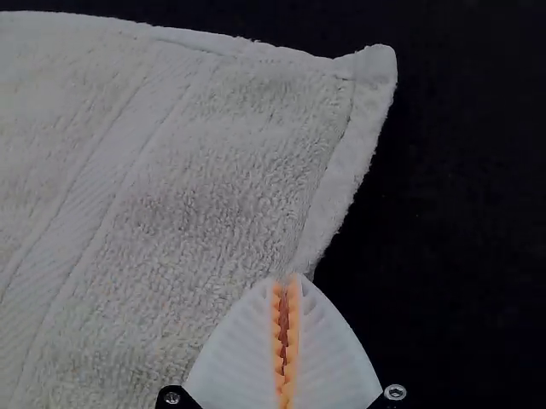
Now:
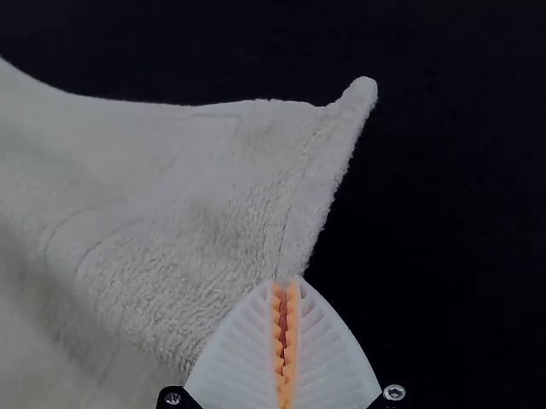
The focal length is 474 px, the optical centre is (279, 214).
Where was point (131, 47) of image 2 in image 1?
out of view
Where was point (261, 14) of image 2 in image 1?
out of view
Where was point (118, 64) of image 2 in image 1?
out of view
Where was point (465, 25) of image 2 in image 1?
out of view
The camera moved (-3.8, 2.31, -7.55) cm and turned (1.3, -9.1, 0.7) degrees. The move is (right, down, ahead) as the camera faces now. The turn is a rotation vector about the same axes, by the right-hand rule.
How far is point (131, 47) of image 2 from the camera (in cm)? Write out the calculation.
Match in image 1: out of view, so can't triangulate
Depth by eye ≈ 31.3 cm
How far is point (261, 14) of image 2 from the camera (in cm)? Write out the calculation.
Match in image 1: out of view, so can't triangulate
Depth by eye ≈ 29.5 cm
